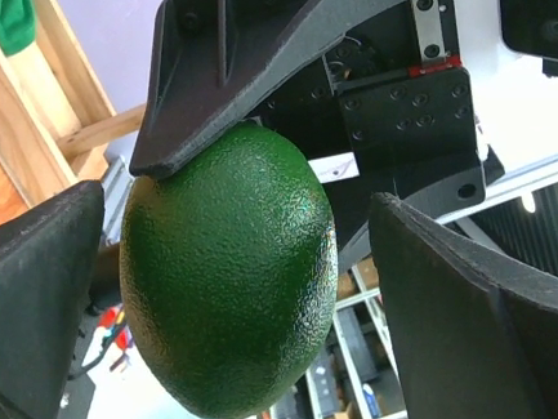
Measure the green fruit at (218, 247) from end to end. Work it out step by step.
Physical size ~ 6.1 cm
Endpoints: (179, 171), (291, 385)
Size in pixels = sqrt((291 - 179)**2 + (385 - 171)**2) = 242 px
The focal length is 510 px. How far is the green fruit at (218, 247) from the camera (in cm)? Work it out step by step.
Distance from the camera = focal length * physical size / size in pixels = 510 * 6.1 / 242 = 12.9 cm
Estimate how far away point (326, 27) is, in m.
0.15
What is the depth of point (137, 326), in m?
0.13
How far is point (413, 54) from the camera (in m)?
0.20
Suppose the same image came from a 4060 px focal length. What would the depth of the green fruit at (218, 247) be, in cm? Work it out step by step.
Distance from the camera = focal length * physical size / size in pixels = 4060 * 6.1 / 242 = 102.3 cm
